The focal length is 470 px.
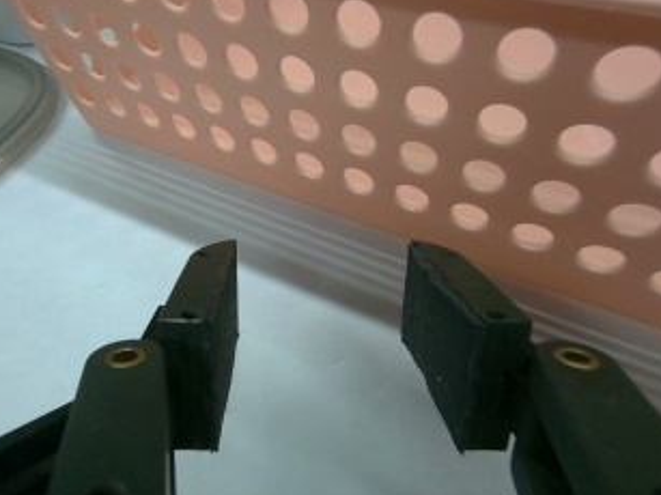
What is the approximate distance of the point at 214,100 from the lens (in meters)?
0.128

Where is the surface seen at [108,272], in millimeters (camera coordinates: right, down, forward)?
(-71, 8, 142)

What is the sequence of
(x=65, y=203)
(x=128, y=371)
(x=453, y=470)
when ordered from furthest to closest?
(x=65, y=203) → (x=453, y=470) → (x=128, y=371)

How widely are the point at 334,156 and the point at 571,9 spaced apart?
2.47 inches

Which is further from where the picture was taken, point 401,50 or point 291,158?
point 291,158

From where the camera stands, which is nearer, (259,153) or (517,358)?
(517,358)

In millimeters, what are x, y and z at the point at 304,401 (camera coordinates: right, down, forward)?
(-7, 39, 119)

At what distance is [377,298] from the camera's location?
13.5 centimetres

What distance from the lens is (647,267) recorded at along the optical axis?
0.108 meters

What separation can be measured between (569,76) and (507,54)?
0.010 metres

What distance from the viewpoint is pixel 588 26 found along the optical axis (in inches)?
2.87

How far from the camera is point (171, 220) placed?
0.153m

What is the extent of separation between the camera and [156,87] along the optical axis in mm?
134

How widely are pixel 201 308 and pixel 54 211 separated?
0.116 meters

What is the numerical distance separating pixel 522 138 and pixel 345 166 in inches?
1.78

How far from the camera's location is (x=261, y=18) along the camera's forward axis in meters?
0.097

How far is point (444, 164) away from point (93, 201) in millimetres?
120

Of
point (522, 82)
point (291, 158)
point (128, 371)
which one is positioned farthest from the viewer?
point (291, 158)

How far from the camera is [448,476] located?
11.0 cm

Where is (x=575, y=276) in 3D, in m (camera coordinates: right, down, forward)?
(0.060, 0.007, 0.121)

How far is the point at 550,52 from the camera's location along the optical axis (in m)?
0.079

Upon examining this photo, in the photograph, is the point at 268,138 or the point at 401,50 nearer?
the point at 401,50

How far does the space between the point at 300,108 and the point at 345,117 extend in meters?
0.012
